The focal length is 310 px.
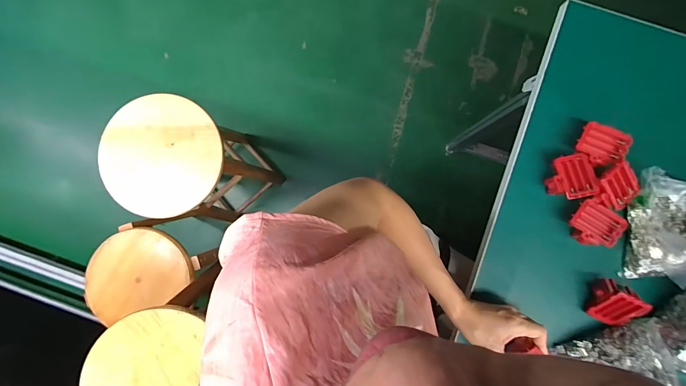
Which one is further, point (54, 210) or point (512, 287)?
point (54, 210)

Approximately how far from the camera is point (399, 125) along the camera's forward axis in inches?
48.22

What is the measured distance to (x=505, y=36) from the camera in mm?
1132

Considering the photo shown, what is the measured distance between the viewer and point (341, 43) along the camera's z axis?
1.215m

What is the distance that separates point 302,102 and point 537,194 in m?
0.991

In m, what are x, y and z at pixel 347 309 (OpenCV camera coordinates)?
(0.003, 0.081, 0.212)

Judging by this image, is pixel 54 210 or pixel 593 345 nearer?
pixel 593 345

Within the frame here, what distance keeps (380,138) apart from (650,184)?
0.831 metres

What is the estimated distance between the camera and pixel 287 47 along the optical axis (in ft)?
4.163

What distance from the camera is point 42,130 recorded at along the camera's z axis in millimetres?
1412

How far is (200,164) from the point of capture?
0.715m

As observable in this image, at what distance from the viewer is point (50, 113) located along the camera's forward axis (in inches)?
54.28

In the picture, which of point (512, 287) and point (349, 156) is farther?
point (349, 156)

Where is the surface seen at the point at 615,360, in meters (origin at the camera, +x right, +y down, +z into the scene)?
(0.414, 0.254, 0.465)

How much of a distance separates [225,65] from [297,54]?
31.9 centimetres

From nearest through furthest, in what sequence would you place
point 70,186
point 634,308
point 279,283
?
point 279,283, point 634,308, point 70,186

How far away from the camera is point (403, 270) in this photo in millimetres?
318

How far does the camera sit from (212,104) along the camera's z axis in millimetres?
1297

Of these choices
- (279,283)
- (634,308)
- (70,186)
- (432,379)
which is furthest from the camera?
(70,186)

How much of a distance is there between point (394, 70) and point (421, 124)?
240 millimetres

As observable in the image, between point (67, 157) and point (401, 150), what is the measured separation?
1603 millimetres

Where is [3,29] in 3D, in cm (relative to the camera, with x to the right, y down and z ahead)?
(-142.6, -68.8, 128.5)

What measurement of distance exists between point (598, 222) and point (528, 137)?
0.168m
